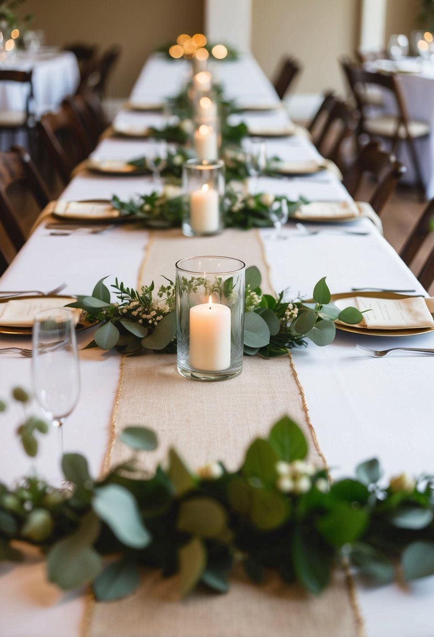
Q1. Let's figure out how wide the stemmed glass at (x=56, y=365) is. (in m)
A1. 0.06

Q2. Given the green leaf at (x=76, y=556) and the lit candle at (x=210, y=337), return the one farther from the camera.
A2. lit candle

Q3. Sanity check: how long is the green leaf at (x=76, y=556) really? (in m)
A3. 0.09

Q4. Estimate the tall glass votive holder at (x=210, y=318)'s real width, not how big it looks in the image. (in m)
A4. 0.10

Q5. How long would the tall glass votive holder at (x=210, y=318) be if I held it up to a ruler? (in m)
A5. 0.19

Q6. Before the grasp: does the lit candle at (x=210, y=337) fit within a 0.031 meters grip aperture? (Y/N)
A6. N.

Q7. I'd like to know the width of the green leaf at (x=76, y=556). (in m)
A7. 0.06

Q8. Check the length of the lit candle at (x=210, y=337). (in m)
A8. 0.11

